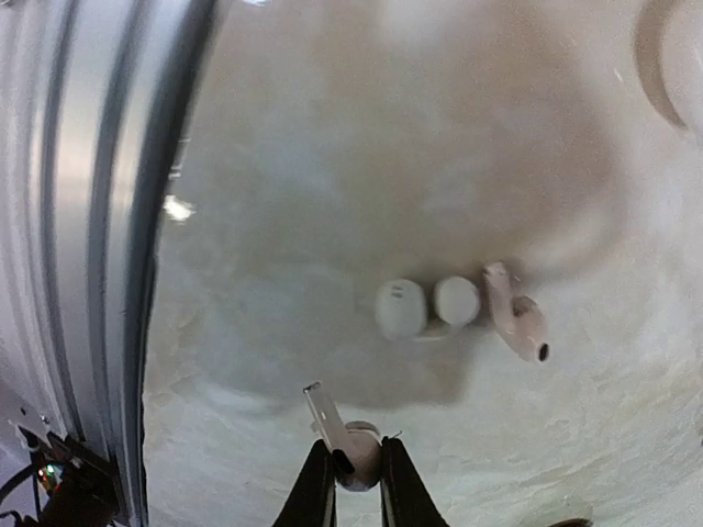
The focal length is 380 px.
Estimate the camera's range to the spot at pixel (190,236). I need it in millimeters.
I'd say 108 millimeters.
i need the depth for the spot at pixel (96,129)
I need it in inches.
Depth: 3.7 inches.
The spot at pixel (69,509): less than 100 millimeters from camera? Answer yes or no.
no
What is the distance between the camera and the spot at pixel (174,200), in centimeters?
Looks like 10.3 centimeters.
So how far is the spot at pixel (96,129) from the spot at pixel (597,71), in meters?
I get 0.142 meters.
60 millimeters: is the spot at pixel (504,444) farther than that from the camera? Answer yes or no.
yes
